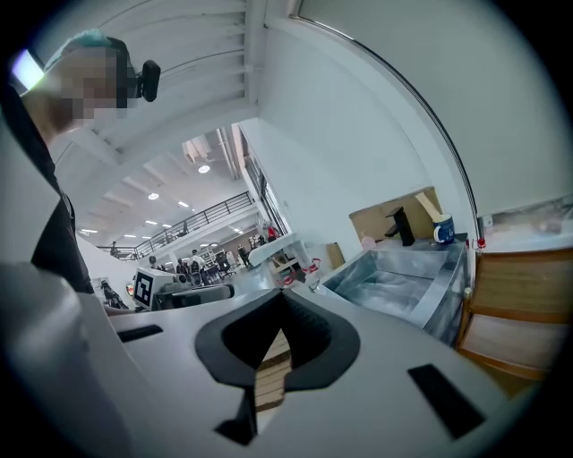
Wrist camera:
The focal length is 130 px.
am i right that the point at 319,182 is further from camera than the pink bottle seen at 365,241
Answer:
Yep
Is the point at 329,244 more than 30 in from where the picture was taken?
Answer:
Yep
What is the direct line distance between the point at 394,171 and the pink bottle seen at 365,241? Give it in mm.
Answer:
397 mm
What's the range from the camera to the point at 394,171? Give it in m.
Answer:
0.529 m
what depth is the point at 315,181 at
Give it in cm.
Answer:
124.0 cm
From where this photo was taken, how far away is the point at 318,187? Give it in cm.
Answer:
125.2 cm
